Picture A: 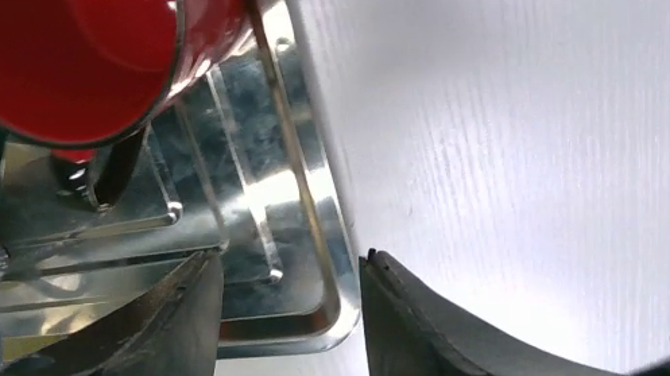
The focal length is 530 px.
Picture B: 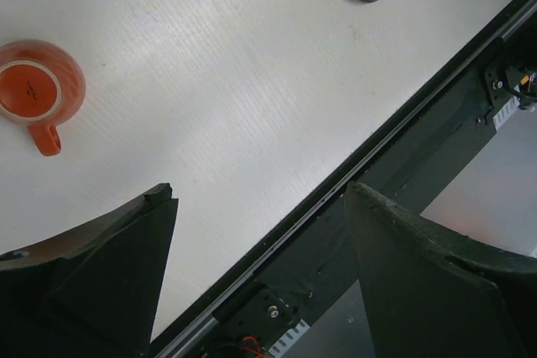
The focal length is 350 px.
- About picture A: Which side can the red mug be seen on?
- Left
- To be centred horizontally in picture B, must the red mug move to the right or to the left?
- Right
